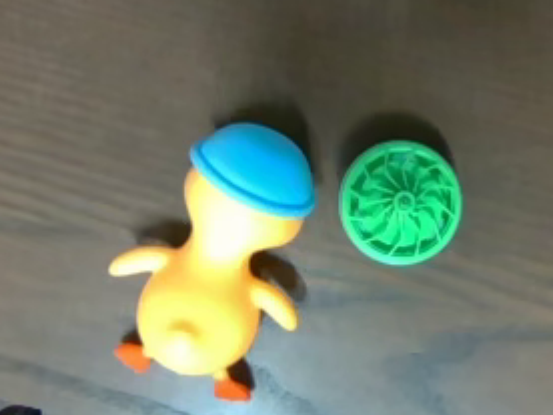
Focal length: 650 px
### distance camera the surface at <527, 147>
I'd estimate 28.8 centimetres.

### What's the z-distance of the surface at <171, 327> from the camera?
About 25.6 centimetres from the camera.

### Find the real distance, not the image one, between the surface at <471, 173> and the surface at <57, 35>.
approx 19.7 centimetres

